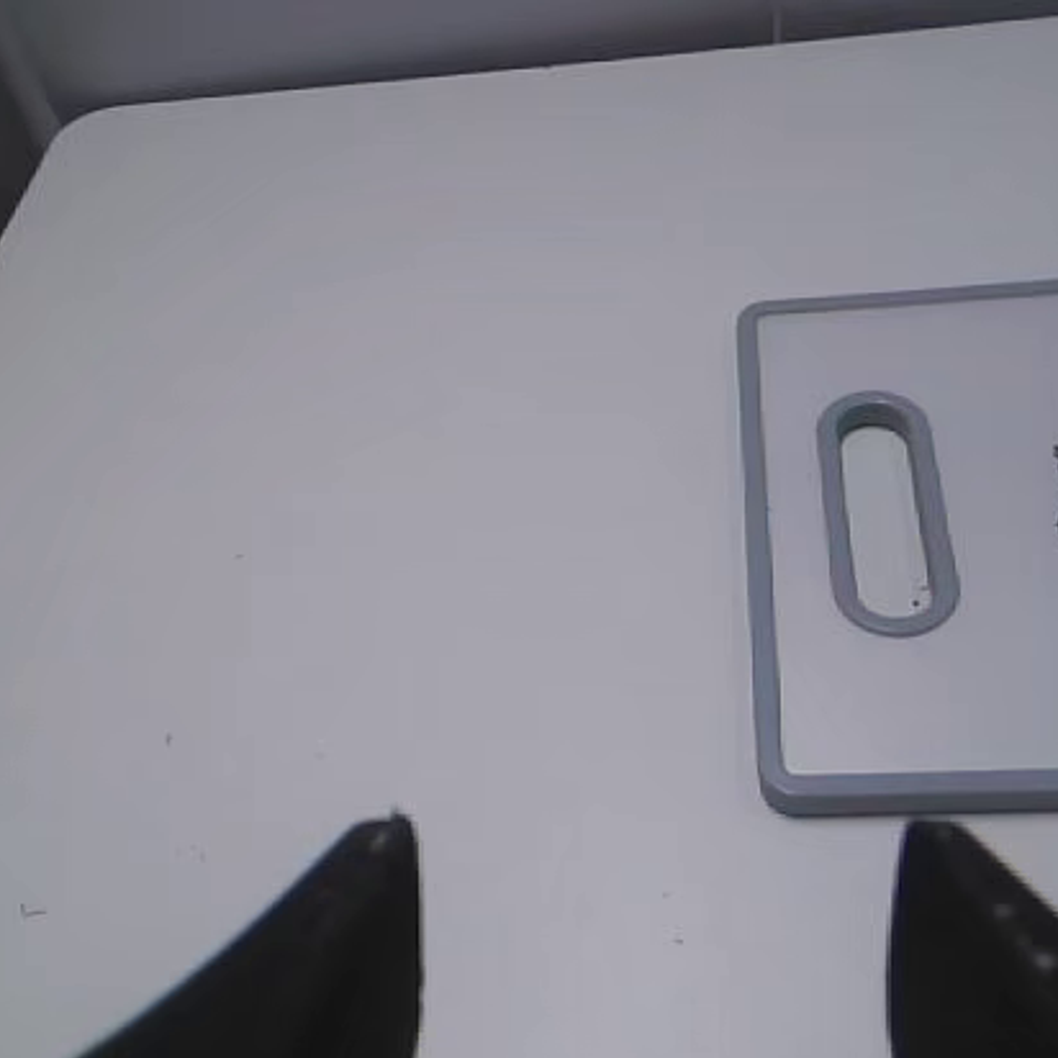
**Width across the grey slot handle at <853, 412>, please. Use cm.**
For the grey slot handle at <853, 412>, the width is 4.0 cm.

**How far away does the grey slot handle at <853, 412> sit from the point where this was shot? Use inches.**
In camera coordinates, the grey slot handle at <853, 412> has a depth of 18.3 in.

